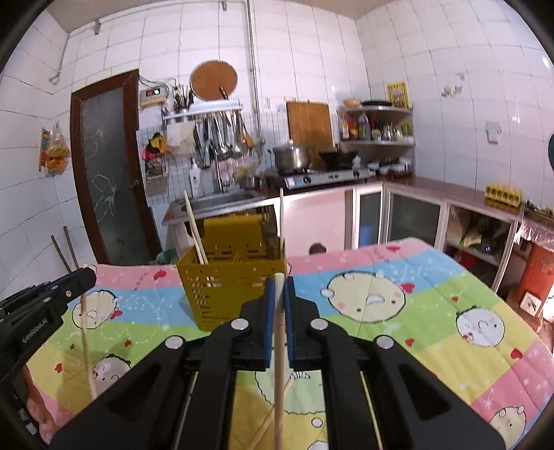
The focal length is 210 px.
I want to know how far the surface at x=181, y=151 is from the camera. Give it in metres.
1.3
Checking: how far is the surface at x=151, y=72 from my camera right now? Give it in metres.
1.1
If I'm looking through this camera, how far away is the surface at x=230, y=310? Give it in metres.
0.3
Please compute the straight-line distance between the surface at x=185, y=80 and the surface at x=414, y=334. Give it in metres.
1.9
Please estimate how far the surface at x=133, y=234 lies from the surface at x=181, y=151. Give it in metres.
0.8
How far into the scene is the surface at x=133, y=234, counting from the camera? Give it in metres.
1.4
what is distance of the surface at x=388, y=147 to the camera
Give it in metres.
1.9
